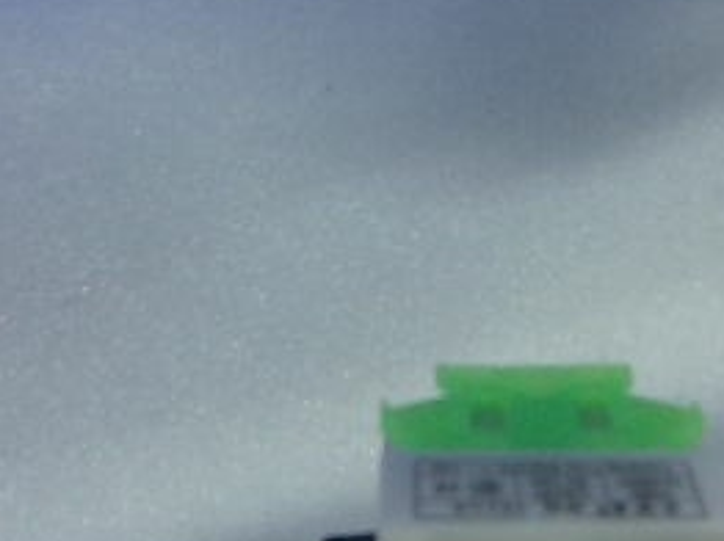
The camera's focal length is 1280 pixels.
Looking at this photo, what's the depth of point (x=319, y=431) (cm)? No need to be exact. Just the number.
24
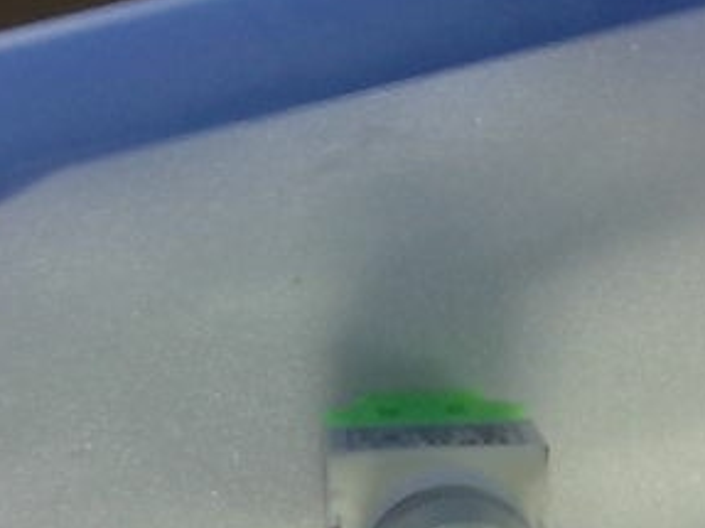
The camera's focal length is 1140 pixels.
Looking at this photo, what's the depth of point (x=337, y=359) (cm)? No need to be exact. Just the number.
24
